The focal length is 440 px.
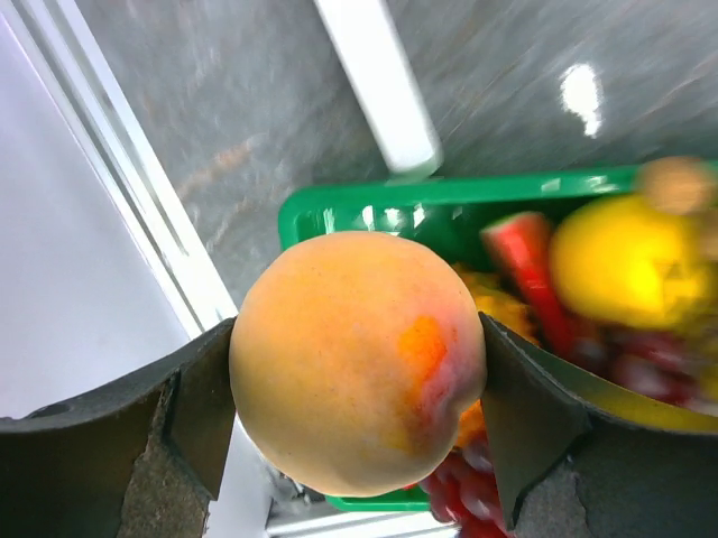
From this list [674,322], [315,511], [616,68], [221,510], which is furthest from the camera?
[315,511]

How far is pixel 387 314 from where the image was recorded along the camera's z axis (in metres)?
0.111

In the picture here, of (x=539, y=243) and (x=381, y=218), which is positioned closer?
(x=539, y=243)

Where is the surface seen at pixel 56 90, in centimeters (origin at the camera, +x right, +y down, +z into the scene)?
(-20.2, -11.8, 28.4)

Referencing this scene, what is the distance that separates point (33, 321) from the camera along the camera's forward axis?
0.251 meters

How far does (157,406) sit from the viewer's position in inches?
3.44

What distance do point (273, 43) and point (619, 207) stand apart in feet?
0.704

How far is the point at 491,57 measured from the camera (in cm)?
25.7

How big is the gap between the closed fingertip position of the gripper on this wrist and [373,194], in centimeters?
10.3

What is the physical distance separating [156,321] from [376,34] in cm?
26.6

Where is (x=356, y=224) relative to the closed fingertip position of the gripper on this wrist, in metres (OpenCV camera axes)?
(-0.004, -0.049, 0.140)

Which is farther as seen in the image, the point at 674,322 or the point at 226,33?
the point at 226,33

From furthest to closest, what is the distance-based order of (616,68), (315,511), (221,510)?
(315,511) → (221,510) → (616,68)

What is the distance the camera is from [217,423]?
121 millimetres

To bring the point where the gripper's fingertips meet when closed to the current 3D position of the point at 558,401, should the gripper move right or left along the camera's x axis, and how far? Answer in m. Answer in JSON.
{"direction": "right", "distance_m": 0.041}

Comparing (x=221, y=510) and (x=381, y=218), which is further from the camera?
(x=221, y=510)

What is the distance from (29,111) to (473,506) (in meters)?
0.345

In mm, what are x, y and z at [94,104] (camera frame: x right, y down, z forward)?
(-178, -109, 286)

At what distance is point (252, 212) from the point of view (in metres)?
0.303

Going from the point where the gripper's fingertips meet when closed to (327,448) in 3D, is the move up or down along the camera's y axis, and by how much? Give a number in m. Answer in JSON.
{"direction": "down", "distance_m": 0.025}

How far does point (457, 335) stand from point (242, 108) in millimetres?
223

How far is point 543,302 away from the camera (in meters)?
0.247

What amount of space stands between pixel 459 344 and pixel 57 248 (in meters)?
0.275

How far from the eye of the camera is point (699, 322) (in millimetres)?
215

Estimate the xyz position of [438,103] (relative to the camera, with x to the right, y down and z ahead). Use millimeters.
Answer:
(45, -103, 269)

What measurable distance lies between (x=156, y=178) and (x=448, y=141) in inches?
7.79

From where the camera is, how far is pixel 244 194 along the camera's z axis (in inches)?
11.76
